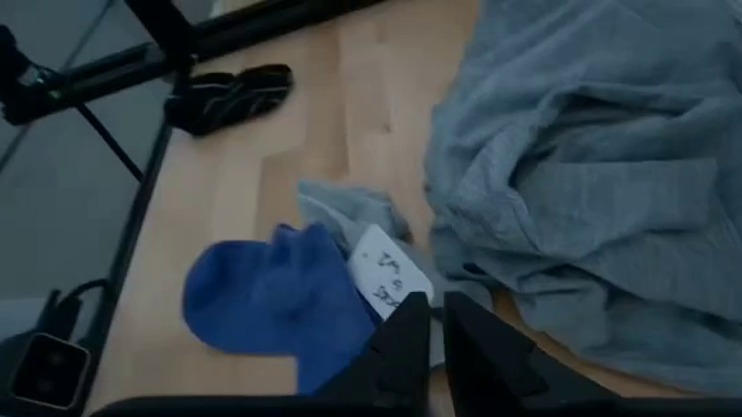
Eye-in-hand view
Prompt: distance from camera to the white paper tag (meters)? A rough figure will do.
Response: 0.21 m.

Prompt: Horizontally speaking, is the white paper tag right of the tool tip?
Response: No.

